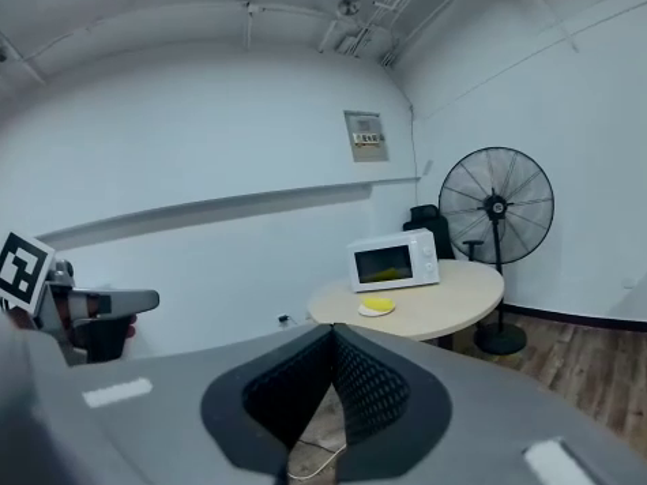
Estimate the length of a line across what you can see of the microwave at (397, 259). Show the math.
True size ≈ 42.7 cm
Opposite edges: (349, 266), (435, 255)
Size in the image = √((435 − 349)² + (266 − 255)²) = 87 px
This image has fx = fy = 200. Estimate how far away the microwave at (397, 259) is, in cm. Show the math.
Depth = focal length × true size ÷ size in the image = 200 × 42.7 ÷ 87 = 98.2 cm
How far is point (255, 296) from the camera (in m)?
1.610
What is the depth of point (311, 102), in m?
1.760
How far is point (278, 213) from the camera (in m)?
1.744
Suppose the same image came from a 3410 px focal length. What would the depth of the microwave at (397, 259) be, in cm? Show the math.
Depth = focal length × true size ÷ size in the image = 3410 × 42.7 ÷ 87 = 1673.6 cm
